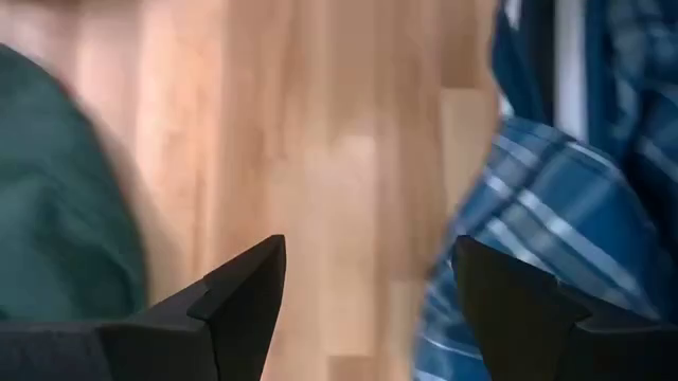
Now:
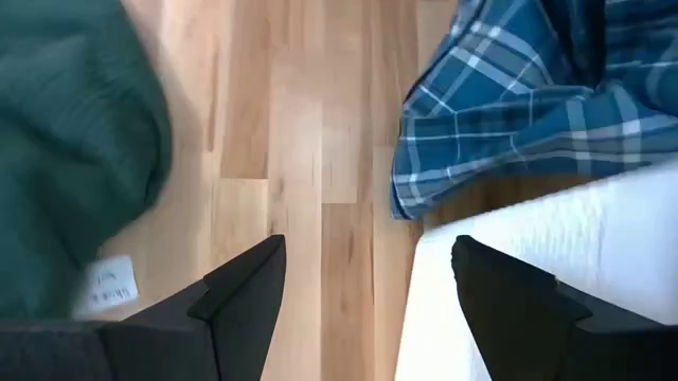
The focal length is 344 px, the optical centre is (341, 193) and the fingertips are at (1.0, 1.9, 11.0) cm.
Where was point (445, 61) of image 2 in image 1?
[486, 240]
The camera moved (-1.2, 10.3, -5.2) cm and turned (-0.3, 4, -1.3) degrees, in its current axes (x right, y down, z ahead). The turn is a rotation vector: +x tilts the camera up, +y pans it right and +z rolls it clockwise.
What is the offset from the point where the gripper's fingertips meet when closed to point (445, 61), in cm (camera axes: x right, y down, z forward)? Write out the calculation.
In image 1: (486, 240)
Lens distortion: small
With the camera's turn undone = (486, 240) rotated by (0.3, -4, 1.3) degrees = (457, 240)
Shift in y = 240 - 61 = 179 px
Pixels from centre = 240 - 193 = 47 px
Depth = (focal length * move down - pixels from centre * move ahead) / shift = (344 * 10.3 - 47 * (-5.2)) / 179 = (3543.2 - (-244.4)) / 179 = 3787.6 / 179 = 21.2 cm
Right of the camera = (x - centre x) * depth / focal length = (445 - 341) * 21.2 / 344 = 6.4 cm
Down from the camera = (y - centre y) * depth / focal length = (61 - 193) * 21.2 / 344 = -8.1 cm
From the fingertips = (right, down, depth) - fingertips = (6.4, -8.1, 21.2) - (1.0, 1.9, 11.0) = (5.4, -10.0, 10.2) cm
Is that point where the fingertips would close? no
